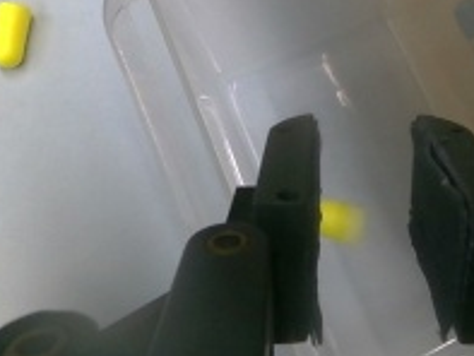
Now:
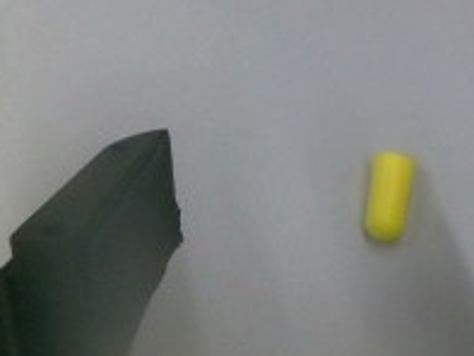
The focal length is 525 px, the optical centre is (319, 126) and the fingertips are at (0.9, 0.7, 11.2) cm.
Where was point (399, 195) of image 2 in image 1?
[17, 34]
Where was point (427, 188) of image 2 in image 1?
[46, 26]
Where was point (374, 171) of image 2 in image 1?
out of view
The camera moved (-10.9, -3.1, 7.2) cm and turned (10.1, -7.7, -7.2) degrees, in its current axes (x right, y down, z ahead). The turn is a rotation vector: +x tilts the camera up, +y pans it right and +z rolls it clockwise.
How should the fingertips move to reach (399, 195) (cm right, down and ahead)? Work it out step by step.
Same point in image 1: (17, 34)
Lens distortion: small
Corrected for the turn = (17, 34) rotated by (-10.1, 7.7, 7.2) degrees = (116, 100)
Shift in x = 116 − 399 = -283 px
Pixels from centre = 116 − 319 = -203 px
Depth = (focal length × move right − pixels from centre × move ahead) ÷ shift = (525 × (-10.9) − (-203) × 7.2) ÷ (-283) = (-5722.5 − (-1461.6)) ÷ (-283) = -4260.9 ÷ (-283) = 15.1 cm
Right of the camera = (x − centre x) × depth ÷ focal length = (399 − 319) × 15.1 ÷ 525 = 2.3 cm
Down from the camera = (y − centre y) × depth ÷ focal length = (195 − 126) × 15.1 ÷ 525 = 2.0 cm
From the fingertips = (right, down, depth) − fingertips = (2.3, 2.0, 15.1) − (0.9, 0.7, 11.2) = (1.4, 1.3, 3.9) cm
Between the fingers? no
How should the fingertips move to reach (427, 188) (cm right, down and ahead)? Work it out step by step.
Same point in image 1: (46, 26)
Lens distortion: small
Corrected for the turn = (46, 26) rotated by (-10.1, 7.7, 7.2) degrees = (143, 96)
Shift in x = 143 − 427 = -284 px
Pixels from centre = 143 − 319 = -176 px
Depth = (focal length × move right − pixels from centre × move ahead) ÷ shift = (525 × (-10.9) − (-176) × 7.2) ÷ (-284) = (-5722.5 − (-1267.2)) ÷ (-284) = -4455.3 ÷ (-284) = 15.7 cm
Right of the camera = (x − centre x) × depth ÷ focal length = (427 − 319) × 15.7 ÷ 525 = 3.2 cm
Down from the camera = (y − centre y) × depth ÷ focal length = (188 − 126) × 15.7 ÷ 525 = 1.9 cm
From the fingertips = (right, down, depth) − fingertips = (3.2, 1.9, 15.7) − (0.9, 0.7, 11.2) = (2.3, 1.2, 4.5) cm
Between the fingers? no
